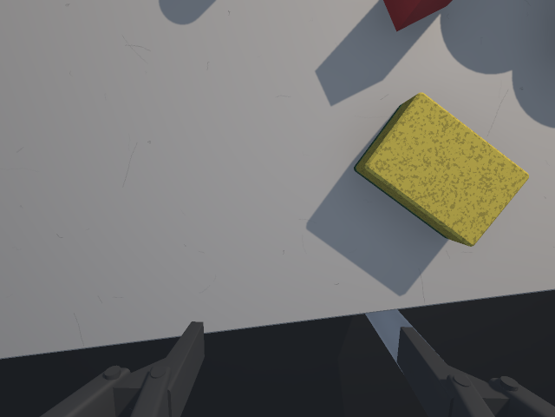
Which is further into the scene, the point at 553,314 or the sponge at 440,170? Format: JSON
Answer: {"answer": "point at 553,314"}
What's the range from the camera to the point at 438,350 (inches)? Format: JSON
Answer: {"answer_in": 47.3}
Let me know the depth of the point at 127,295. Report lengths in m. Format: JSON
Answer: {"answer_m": 0.237}
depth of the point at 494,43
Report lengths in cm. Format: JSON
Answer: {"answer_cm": 21.3}
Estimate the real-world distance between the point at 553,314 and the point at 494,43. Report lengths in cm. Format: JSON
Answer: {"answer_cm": 152.8}
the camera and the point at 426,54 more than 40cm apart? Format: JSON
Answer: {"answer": false}
